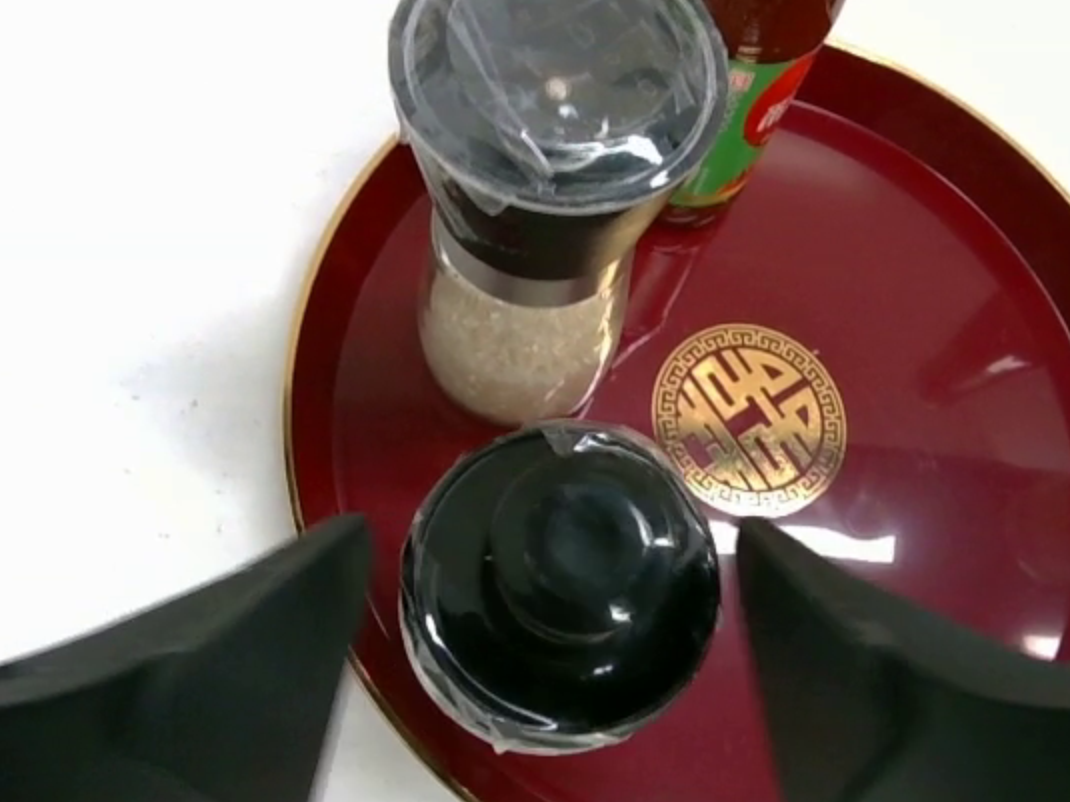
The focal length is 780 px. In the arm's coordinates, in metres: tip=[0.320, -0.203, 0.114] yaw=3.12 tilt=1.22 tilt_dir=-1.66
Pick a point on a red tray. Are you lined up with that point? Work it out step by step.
Red tray: pixel (901, 315)
Spot straight below the gripper: (548, 534)
Offset right in the image ≈ 0.147 m
Offset up in the image ≈ 0.109 m
Image right, in the arm's axes = (cos(yaw), sin(yaw)) = (cos(3.12), sin(3.12)) = (-1.000, 0.022)
Image up, in the arm's axes = (-sin(yaw), cos(yaw)) = (-0.022, -1.000)
Move = offset right × image right + offset up × image up = 0.147 × (-1.000, 0.022) + 0.109 × (-0.022, -1.000) = (-0.149, -0.106) m
Target = tip + move = (0.320, -0.203) + (-0.149, -0.106) = (0.171, -0.309) m
Length of the move = √((-0.149)² + (-0.106)²) = 0.183 m
Lined up (within 0.02 m)? 0.183 ≥ 0.02, so no
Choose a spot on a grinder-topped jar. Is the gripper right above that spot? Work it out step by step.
Grinder-topped jar: pixel (559, 81)
Spot straight below the gripper: (548, 534)
Offset right in the image ≈ -0.005 m
Offset up in the image ≈ 0.074 m
Image right, in the arm's axes = (cos(yaw), sin(yaw)) = (cos(3.12), sin(3.12)) = (-1.000, 0.022)
Image up, in the arm's axes = (-sin(yaw), cos(yaw)) = (-0.022, -1.000)
Move = offset right × image right + offset up × image up = -0.005 × (-1.000, 0.022) + 0.074 × (-0.022, -1.000) = (0.003, -0.074) m
Target = tip + move = (0.320, -0.203) + (0.003, -0.074) = (0.323, -0.277) m
Length of the move = √(0.003² + (-0.074)²) = 0.074 m
Lined up (within 0.02 m)? 0.074 ≥ 0.02, so no
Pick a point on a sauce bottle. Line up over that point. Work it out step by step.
Sauce bottle: pixel (773, 5)
Spot straight below the gripper: (548, 534)
Offset right in the image ≈ 0.054 m
Offset up in the image ≈ 0.134 m
Image right, in the arm's axes = (cos(yaw), sin(yaw)) = (cos(3.12), sin(3.12)) = (-1.000, 0.022)
Image up, in the arm's axes = (-sin(yaw), cos(yaw)) = (-0.022, -1.000)
Move = offset right × image right + offset up × image up = 0.054 × (-1.000, 0.022) + 0.134 × (-0.022, -1.000) = (-0.057, -0.133) m
Target = tip + move = (0.320, -0.203) + (-0.057, -0.133) = (0.263, -0.336) m
Length of the move = √((-0.057)² + (-0.133)²) = 0.145 m
Lined up before the move (within 0.02 m)? 0.145 ≥ 0.02, so no
